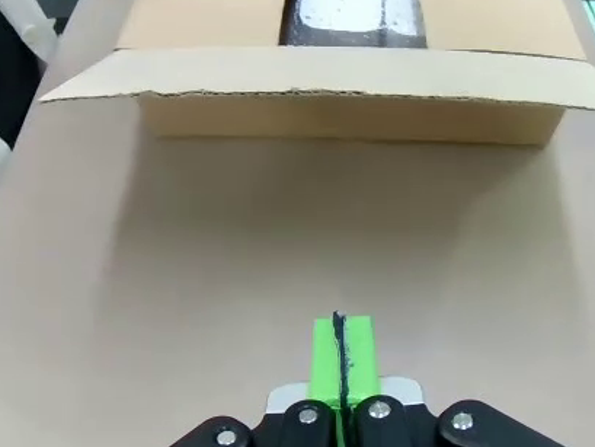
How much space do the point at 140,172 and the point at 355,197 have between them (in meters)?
0.184

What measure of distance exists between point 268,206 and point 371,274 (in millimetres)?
98

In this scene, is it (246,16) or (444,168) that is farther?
(444,168)

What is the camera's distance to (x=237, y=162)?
436 mm

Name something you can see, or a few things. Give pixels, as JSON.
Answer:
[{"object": "box", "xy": [338, 92]}]

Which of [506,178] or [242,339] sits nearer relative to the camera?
[242,339]

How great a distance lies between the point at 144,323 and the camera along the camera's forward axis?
377 mm

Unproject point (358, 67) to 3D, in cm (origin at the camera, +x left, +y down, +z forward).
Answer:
(-3.6, -9.0, 29.4)

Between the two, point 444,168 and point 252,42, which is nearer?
point 252,42

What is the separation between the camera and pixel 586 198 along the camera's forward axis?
15.87 inches

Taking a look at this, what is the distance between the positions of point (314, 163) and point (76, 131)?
22.9 cm

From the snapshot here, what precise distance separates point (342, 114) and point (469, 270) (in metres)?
0.156

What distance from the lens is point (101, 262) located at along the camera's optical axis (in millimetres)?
401

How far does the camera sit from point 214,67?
1.003 feet

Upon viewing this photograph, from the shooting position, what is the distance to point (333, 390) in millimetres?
117

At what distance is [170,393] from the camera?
1.159ft

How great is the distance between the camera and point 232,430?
0.328 ft

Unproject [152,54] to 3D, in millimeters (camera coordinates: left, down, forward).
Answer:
(101, -117, 343)
